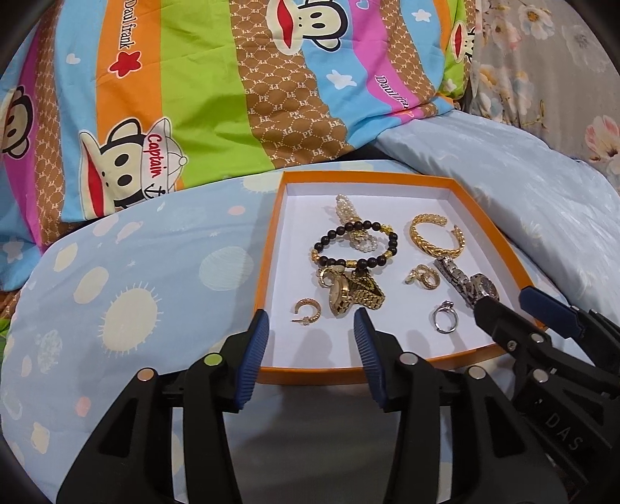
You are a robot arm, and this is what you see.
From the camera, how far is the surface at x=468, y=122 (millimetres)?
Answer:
532 mm.
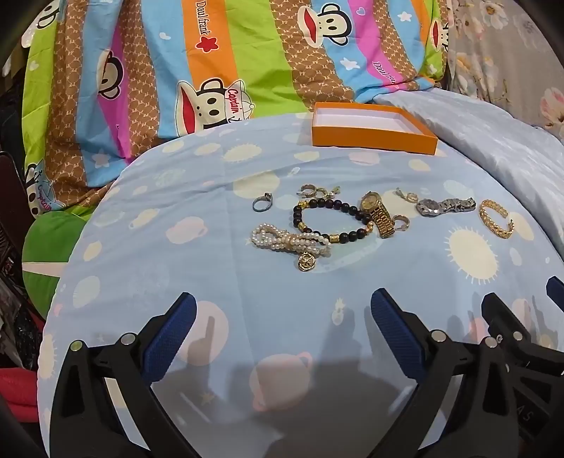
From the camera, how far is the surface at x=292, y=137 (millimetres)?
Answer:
351 mm.
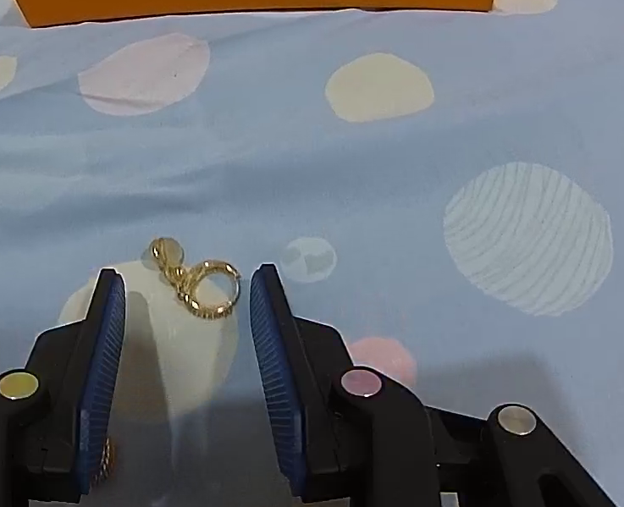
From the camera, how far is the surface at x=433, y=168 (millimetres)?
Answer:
148 mm.
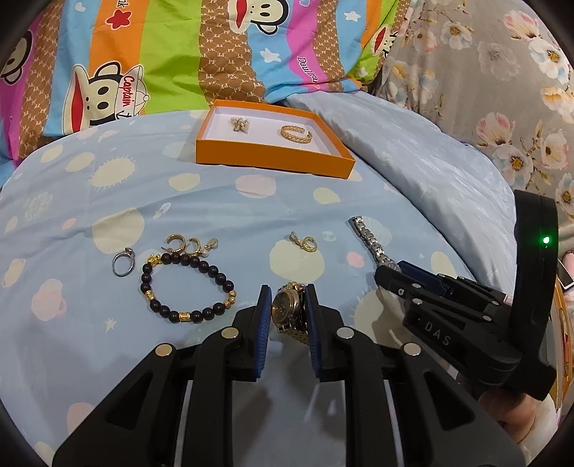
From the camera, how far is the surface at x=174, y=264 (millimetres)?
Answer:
153 mm.
